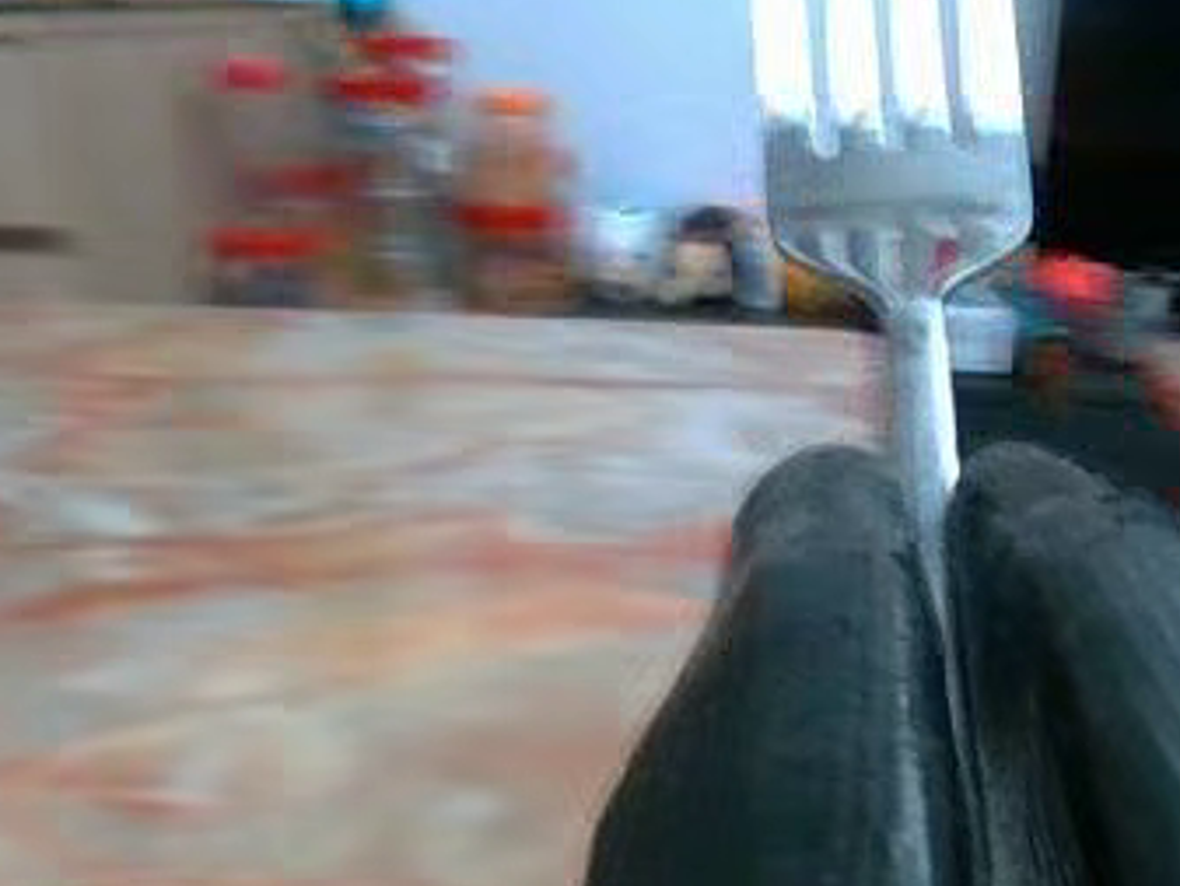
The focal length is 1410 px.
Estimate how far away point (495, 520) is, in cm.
52.6
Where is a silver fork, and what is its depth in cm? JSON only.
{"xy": [898, 187], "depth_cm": 12.4}
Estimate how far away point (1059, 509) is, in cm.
8.1
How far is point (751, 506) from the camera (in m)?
0.093
